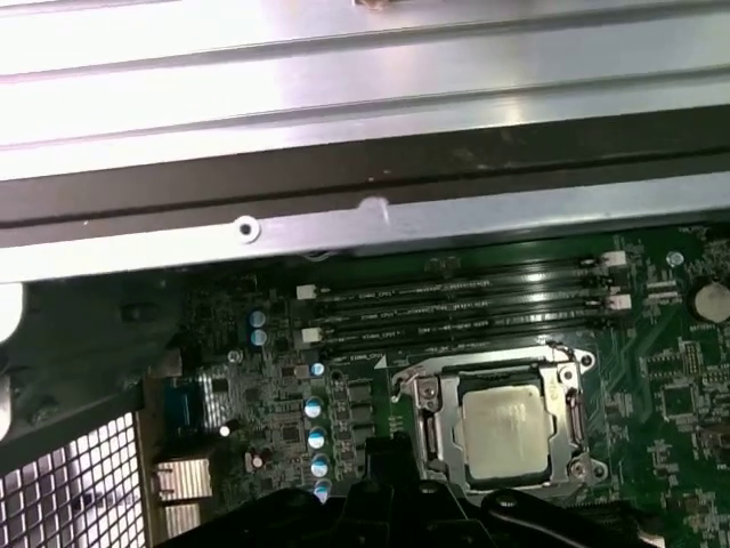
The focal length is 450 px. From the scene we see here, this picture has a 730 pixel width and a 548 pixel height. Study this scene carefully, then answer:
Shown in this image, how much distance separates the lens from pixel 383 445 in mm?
142

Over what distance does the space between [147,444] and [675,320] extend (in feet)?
0.854

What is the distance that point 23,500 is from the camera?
12.6cm

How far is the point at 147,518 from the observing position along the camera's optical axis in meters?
0.189

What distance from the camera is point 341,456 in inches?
8.80

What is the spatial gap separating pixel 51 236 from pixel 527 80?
252 mm

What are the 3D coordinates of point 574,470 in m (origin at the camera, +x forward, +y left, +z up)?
(0.219, -0.103, -0.094)

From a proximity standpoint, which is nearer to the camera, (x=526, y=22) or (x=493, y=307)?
(x=493, y=307)

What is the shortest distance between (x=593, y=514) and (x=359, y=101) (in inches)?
9.75

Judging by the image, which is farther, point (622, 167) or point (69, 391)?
point (69, 391)

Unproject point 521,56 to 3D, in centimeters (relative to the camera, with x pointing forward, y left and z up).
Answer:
(25.4, -9.0, 12.6)

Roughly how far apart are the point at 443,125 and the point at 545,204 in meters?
0.191

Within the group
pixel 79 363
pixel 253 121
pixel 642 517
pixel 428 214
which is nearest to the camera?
pixel 428 214

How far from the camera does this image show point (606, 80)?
254mm

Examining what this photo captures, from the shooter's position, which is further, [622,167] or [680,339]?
[680,339]

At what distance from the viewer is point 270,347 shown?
22.7cm

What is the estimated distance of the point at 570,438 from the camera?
0.721 feet

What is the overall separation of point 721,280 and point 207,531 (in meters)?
0.257

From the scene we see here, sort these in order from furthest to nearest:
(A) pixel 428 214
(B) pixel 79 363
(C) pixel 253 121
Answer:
(C) pixel 253 121 → (B) pixel 79 363 → (A) pixel 428 214

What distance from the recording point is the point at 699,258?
229 mm

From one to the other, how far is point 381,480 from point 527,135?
93 millimetres

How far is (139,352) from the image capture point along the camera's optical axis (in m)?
0.157

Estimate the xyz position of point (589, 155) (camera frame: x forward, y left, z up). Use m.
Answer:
(0.079, -0.040, 0.022)
